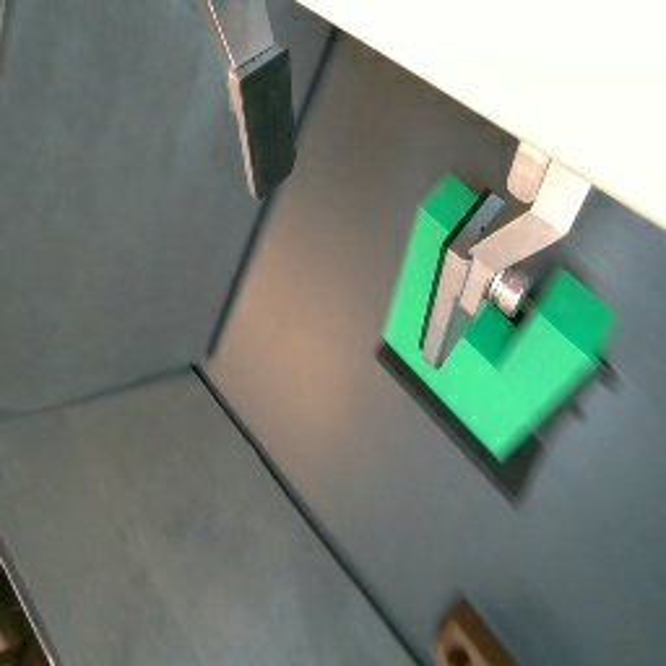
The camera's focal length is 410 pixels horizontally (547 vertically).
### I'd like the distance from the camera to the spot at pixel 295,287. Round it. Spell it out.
Thirty-six centimetres.

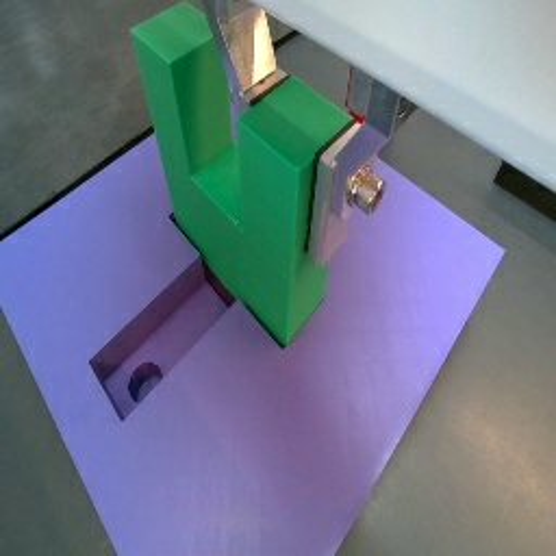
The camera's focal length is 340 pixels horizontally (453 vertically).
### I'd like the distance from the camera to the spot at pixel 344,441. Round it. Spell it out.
Sixteen centimetres.

